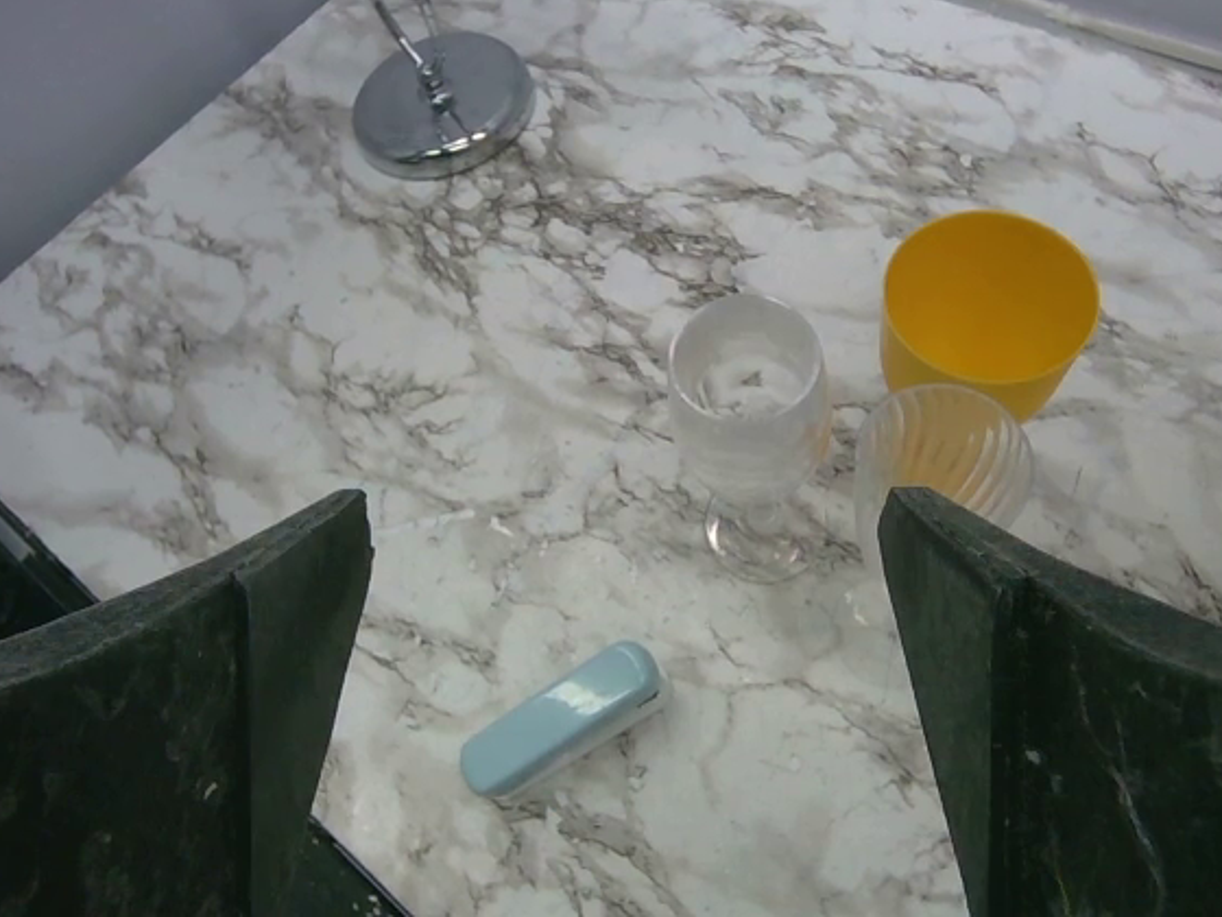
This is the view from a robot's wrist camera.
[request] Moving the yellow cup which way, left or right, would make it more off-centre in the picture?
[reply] right
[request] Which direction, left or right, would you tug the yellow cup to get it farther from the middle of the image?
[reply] right
